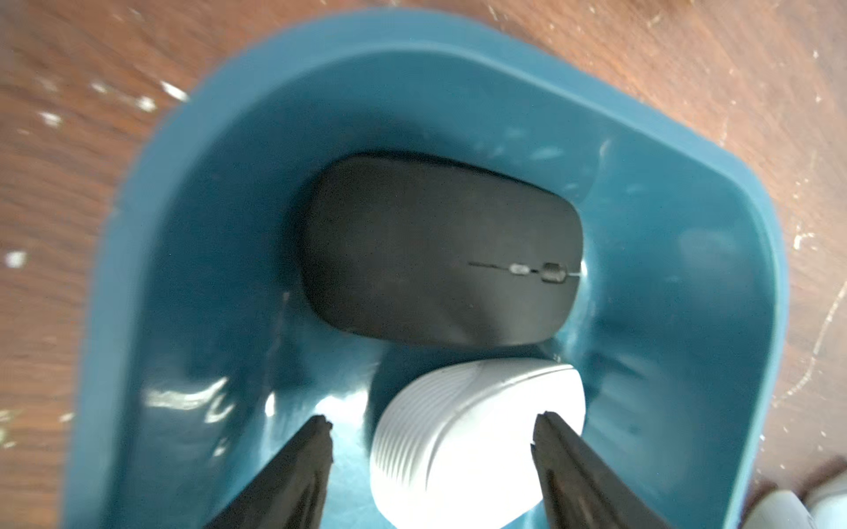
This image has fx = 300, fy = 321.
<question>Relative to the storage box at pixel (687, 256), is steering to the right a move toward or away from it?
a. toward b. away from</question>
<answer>a</answer>
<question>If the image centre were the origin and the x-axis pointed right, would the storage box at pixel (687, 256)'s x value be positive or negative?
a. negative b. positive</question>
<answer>b</answer>
